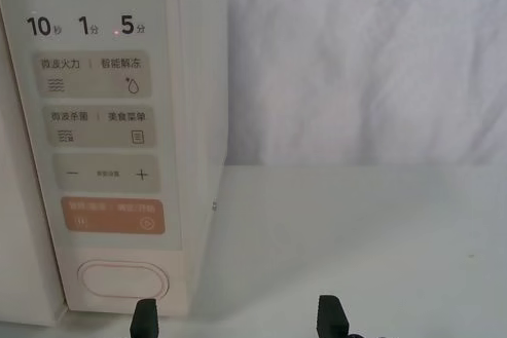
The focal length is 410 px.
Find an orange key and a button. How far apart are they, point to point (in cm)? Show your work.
Orange key: at (113, 216), depth ≈ 22.5 cm
Button: at (123, 280), depth ≈ 24.5 cm
Gap in the image plane ≈ 4.1 cm
Depth gap = 24.5 - 22.5 = 2.0 cm
Distance = √(gap in the image plane² + depth gap²) = √(4.1² + 2.0²) = 4.6 cm
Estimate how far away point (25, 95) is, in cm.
20.0
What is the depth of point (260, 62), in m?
0.522
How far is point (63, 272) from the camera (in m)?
0.247
